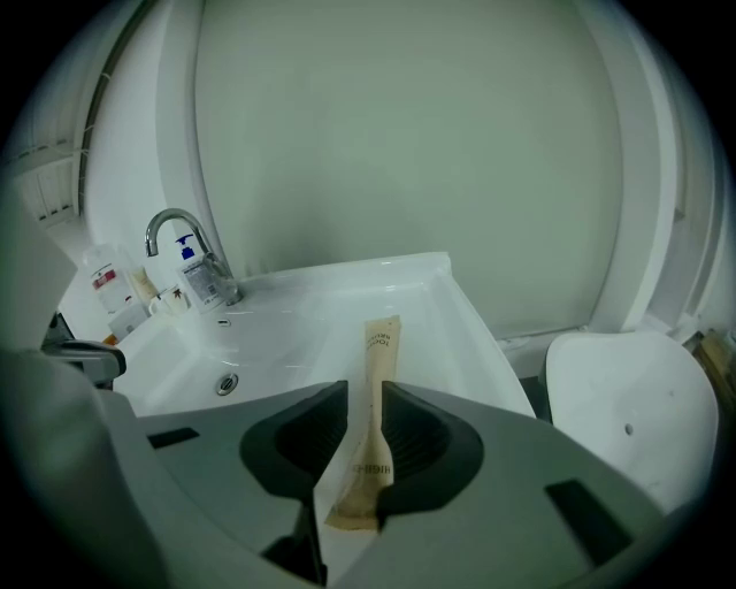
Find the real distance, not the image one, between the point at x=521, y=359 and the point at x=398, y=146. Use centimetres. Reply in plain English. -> The segment joining the point at x=521, y=359 and the point at x=398, y=146 has a length of 73.5 cm.
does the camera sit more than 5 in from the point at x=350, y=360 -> Yes.
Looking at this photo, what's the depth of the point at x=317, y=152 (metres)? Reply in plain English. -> The camera sees the point at x=317, y=152 at a depth of 0.363 m.
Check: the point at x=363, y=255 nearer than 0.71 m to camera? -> Yes.
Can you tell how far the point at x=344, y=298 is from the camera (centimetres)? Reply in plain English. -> The distance from the camera to the point at x=344, y=298 is 35.1 cm.
